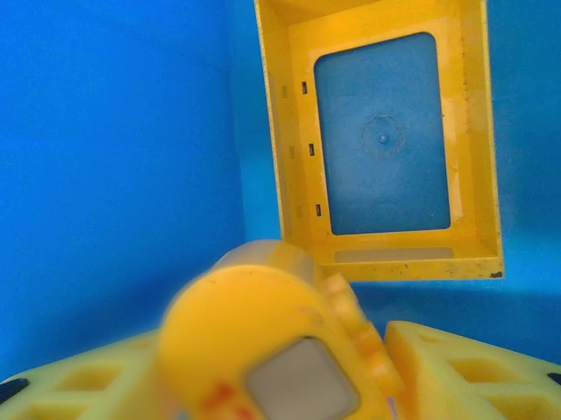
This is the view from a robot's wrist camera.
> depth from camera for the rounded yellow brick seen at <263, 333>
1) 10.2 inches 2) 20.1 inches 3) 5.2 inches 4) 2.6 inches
4) 2.6 inches
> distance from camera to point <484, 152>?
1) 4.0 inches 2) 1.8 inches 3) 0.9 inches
1) 4.0 inches
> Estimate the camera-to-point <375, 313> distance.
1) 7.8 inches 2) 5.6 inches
2) 5.6 inches
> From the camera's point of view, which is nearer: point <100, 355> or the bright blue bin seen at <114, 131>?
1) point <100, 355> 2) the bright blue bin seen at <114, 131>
1) point <100, 355>
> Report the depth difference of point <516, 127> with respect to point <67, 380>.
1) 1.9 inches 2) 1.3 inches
1) 1.9 inches
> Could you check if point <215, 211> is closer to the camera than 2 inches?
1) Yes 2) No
2) No
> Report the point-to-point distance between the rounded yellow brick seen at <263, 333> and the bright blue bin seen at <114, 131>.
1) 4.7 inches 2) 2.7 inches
2) 2.7 inches
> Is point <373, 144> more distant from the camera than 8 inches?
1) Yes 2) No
2) No
